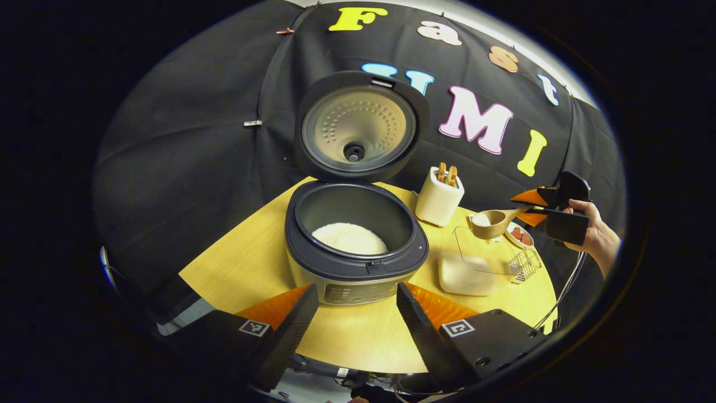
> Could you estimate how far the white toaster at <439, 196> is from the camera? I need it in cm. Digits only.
52.2
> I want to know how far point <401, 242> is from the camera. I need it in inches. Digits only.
12.3
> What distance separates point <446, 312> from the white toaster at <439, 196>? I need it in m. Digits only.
0.494
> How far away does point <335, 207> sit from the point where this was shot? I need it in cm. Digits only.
38.4
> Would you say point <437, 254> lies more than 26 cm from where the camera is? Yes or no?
yes
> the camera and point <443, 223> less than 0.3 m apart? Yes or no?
no
